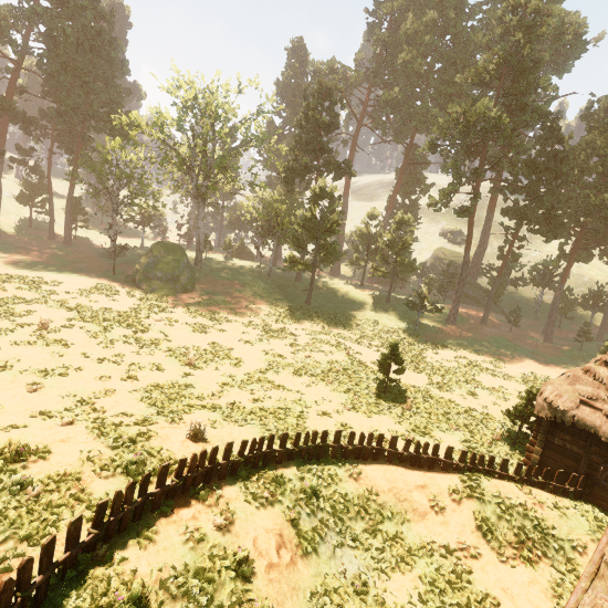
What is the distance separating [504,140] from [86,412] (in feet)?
148

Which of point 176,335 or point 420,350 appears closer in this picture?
point 176,335

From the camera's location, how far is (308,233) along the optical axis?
3972 cm

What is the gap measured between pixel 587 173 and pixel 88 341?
5112 centimetres

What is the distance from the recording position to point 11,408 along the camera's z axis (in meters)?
14.2

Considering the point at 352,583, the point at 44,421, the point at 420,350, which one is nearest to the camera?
the point at 352,583

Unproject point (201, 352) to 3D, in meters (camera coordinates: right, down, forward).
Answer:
(-6.86, 3.22, 24.39)

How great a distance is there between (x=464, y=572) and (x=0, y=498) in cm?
1371

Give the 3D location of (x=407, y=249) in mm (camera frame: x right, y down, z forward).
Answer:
(12118, -6414, 40571)

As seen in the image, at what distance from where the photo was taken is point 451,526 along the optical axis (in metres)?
13.5

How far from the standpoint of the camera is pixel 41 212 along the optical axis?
52431mm

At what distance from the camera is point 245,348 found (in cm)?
2654

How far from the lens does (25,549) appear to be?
26.0 ft

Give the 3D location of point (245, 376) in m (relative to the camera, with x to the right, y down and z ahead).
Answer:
(-3.46, 4.35, 21.72)

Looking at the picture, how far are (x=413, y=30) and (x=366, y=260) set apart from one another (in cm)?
3376

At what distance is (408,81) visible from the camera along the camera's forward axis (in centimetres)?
5273

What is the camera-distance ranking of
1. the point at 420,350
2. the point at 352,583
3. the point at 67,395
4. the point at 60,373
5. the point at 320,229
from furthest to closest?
the point at 320,229 > the point at 420,350 > the point at 60,373 > the point at 67,395 > the point at 352,583

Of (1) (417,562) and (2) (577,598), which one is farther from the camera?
(1) (417,562)

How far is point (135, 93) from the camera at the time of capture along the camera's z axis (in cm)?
7259

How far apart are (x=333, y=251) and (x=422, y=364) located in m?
14.9

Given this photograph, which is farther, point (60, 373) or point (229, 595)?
point (60, 373)

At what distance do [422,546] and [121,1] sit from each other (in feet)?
321

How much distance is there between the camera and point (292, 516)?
39.0 feet
